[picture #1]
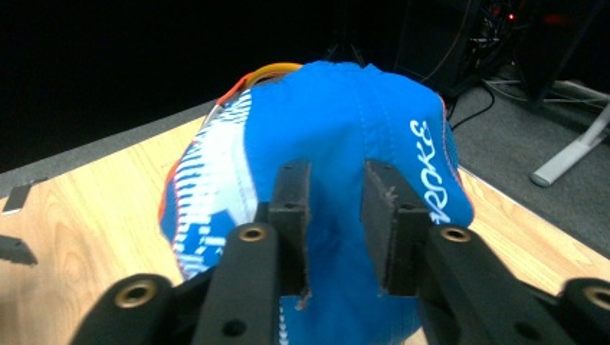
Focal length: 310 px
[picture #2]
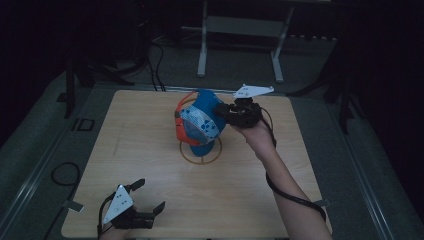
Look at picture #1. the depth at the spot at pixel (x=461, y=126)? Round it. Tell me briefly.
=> Around 59 inches.
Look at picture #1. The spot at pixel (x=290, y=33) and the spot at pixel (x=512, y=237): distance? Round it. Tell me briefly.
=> About 49 inches apart.
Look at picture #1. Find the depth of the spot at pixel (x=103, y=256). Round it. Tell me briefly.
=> Somewhere near 14 inches.
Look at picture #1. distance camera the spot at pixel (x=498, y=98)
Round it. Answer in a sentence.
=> It's about 65 inches away.
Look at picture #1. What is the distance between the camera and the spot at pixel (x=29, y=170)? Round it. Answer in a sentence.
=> I'd estimate 46 inches.
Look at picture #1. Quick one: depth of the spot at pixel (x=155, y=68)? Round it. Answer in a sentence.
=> It's 45 inches away.
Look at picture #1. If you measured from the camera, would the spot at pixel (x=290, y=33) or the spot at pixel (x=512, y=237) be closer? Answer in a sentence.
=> The spot at pixel (x=512, y=237) is closer.
